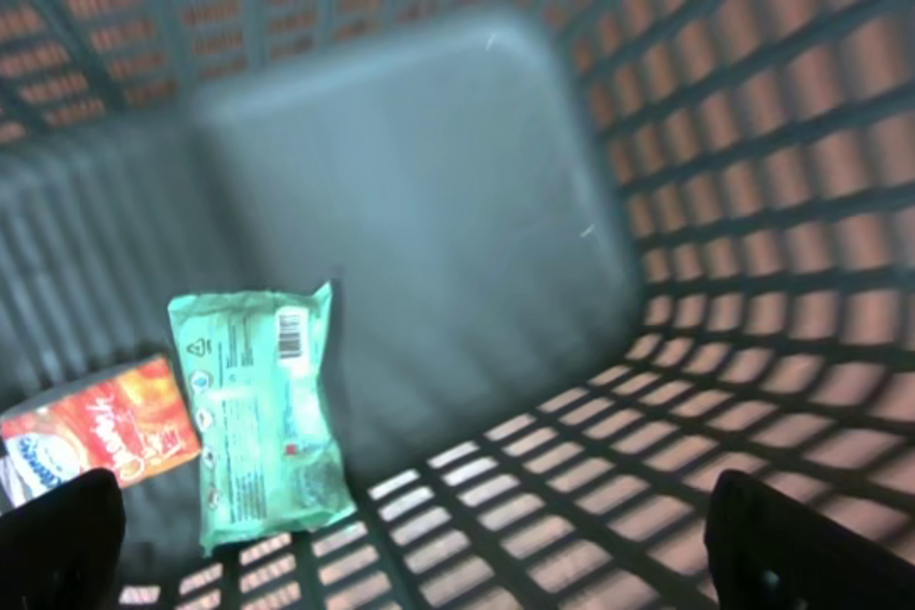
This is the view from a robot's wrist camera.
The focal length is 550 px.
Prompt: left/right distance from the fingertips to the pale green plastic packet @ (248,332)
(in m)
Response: left 0.082

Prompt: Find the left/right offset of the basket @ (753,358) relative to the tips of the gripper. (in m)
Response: right 0.168

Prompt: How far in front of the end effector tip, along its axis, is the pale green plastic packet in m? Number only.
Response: 0.178

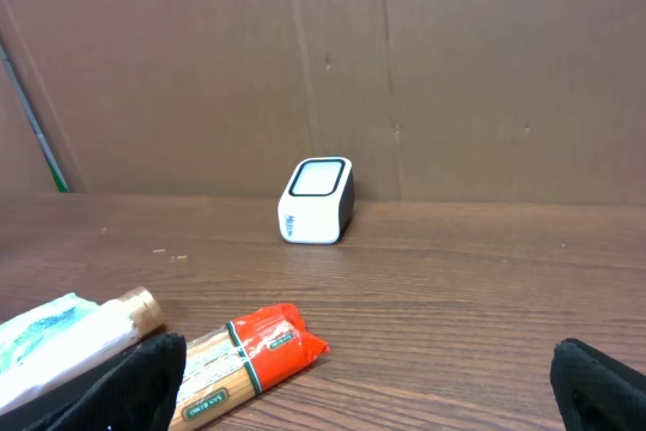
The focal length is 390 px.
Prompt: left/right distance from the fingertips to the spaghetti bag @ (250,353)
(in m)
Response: left 0.097

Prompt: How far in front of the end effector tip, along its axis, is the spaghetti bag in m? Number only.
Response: 0.167

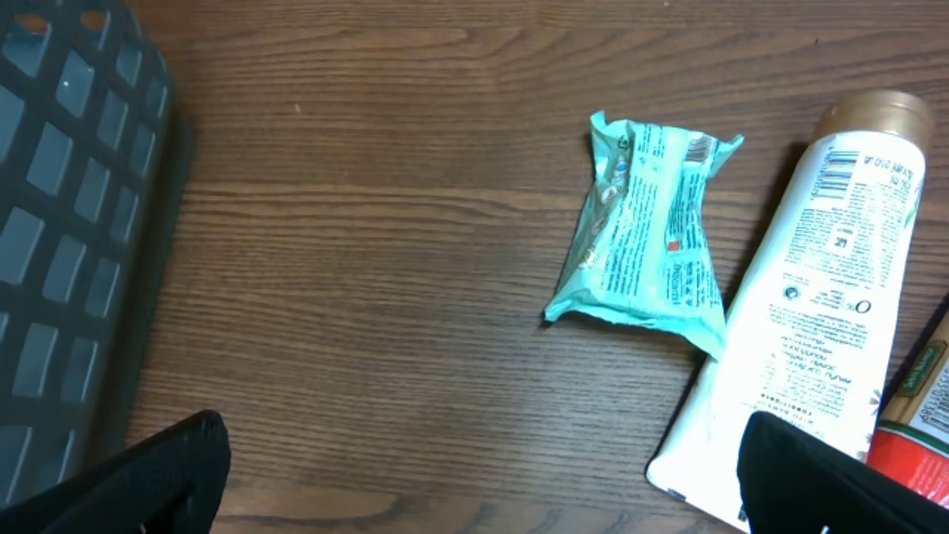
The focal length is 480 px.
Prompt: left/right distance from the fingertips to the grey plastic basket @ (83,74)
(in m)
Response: left 0.162

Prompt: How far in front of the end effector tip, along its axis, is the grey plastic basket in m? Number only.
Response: 0.141

